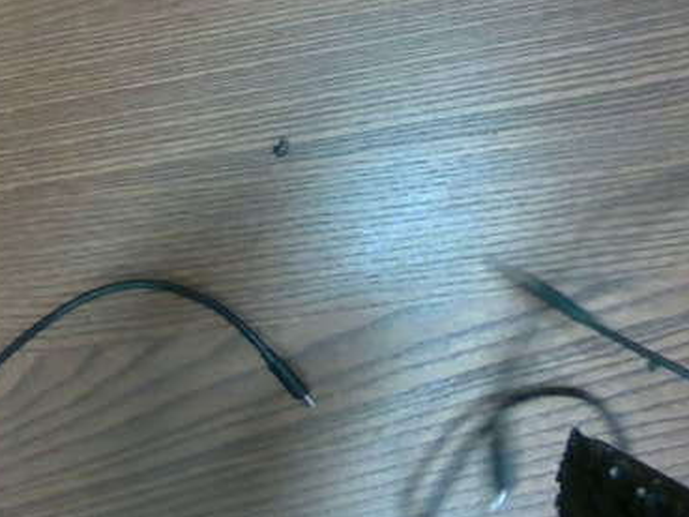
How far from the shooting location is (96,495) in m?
0.309

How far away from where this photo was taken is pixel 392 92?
0.317 m

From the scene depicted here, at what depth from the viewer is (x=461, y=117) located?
31.9 cm

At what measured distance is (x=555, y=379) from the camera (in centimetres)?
32.2

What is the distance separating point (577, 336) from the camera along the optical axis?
32.2cm

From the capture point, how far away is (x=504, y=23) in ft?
1.050

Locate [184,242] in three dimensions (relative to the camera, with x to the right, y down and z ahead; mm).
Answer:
(-84, -8, 311)

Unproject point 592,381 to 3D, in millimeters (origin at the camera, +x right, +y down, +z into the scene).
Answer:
(124, 62, 323)

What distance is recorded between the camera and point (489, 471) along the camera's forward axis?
0.321m

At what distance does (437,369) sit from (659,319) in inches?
4.50

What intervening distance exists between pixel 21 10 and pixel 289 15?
14.4 centimetres

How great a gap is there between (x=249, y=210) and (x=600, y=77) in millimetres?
191

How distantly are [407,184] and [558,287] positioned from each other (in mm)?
93

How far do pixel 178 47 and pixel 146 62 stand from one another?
0.019 metres

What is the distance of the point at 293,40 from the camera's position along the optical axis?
31.4cm

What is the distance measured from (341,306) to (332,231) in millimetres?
39

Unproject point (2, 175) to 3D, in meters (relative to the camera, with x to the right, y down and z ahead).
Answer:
(-0.183, -0.045, 0.306)

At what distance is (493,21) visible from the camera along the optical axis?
0.320 meters
